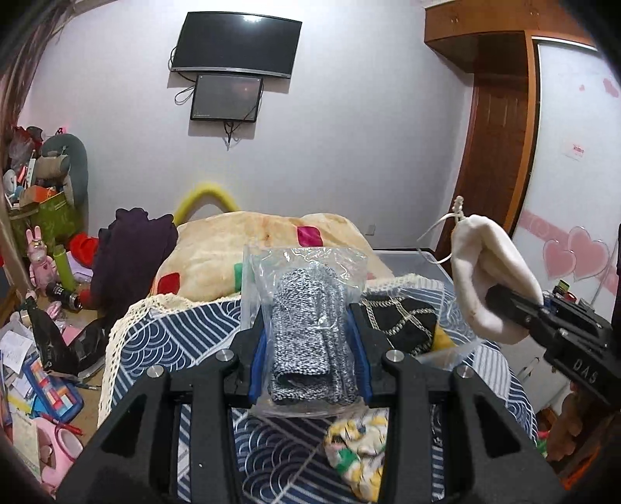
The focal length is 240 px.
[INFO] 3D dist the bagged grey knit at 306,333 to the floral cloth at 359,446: 14.8 centimeters
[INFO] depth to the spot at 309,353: 9.0 centimeters
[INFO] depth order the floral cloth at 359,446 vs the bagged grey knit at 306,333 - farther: the floral cloth
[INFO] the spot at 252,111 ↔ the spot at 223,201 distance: 59.2 centimeters
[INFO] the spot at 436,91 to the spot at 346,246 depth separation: 68.3 centimeters
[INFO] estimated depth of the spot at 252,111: 118.5 centimeters
